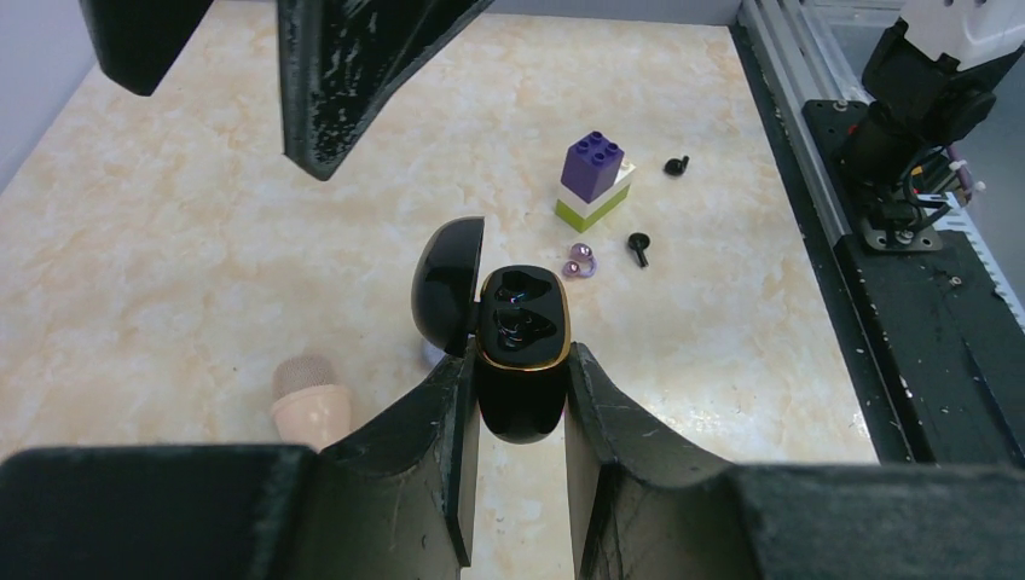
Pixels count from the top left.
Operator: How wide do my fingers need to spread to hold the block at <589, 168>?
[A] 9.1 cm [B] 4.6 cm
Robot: [B] 4.6 cm
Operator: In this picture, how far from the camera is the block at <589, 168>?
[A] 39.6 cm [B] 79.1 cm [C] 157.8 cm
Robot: [A] 39.6 cm
